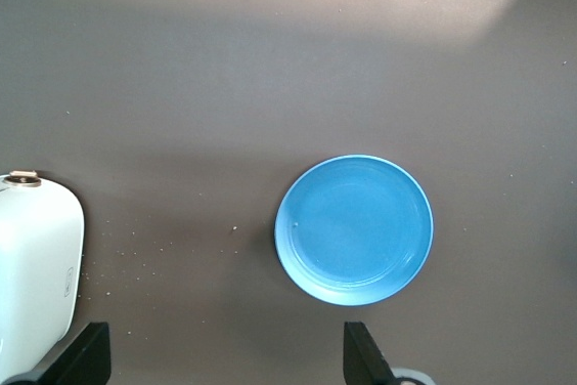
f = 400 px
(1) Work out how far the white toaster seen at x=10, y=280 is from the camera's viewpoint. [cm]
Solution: 37.4 centimeters or so.
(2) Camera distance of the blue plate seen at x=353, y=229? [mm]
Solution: It's roughly 517 millimeters from the lens.
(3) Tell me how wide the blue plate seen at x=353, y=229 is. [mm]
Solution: Best guess: 199 millimeters.
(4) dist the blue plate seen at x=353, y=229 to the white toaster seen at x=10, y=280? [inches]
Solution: About 15.4 inches.
